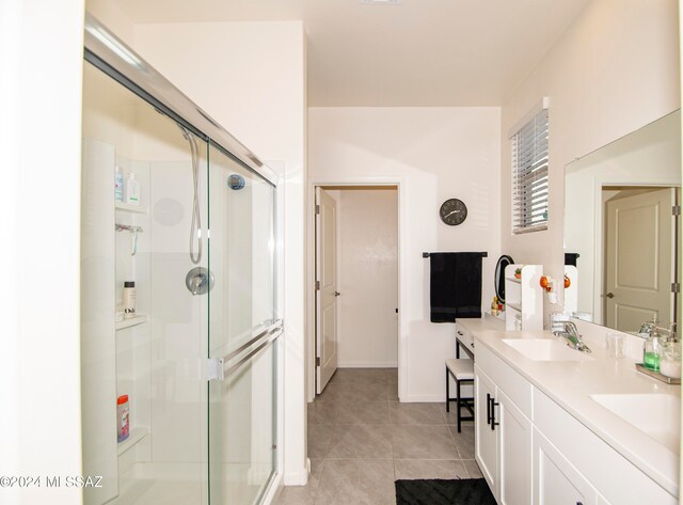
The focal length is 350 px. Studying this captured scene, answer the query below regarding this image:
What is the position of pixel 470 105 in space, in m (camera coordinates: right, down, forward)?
(1.17, -1.34, 3.17)

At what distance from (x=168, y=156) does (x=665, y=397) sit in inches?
81.2

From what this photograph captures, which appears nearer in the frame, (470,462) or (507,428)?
(507,428)

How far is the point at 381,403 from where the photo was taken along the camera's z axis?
3.21 meters

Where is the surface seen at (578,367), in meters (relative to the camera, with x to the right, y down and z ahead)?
(0.99, 0.48, 1.45)

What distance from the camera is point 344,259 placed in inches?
170

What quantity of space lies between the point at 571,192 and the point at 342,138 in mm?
1938

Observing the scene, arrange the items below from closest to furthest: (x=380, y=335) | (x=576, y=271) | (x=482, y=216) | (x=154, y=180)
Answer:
(x=154, y=180)
(x=576, y=271)
(x=482, y=216)
(x=380, y=335)

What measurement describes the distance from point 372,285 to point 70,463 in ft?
12.5

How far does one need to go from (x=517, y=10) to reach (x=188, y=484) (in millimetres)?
2817

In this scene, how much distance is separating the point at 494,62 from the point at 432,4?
0.82 metres

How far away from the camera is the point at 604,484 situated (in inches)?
37.2

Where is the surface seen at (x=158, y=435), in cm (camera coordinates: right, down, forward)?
(-77, 76, 146)

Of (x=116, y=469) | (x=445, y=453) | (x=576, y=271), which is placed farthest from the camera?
(x=445, y=453)

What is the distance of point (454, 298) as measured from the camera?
10.1 feet

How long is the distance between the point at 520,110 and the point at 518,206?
0.76 meters

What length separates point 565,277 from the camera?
2.06 m

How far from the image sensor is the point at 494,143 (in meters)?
3.20

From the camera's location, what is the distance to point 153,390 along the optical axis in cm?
145

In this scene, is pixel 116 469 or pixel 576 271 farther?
pixel 576 271

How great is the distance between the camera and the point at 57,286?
22.8 inches

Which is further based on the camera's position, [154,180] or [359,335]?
[359,335]

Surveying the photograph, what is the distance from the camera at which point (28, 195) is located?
1.84 ft
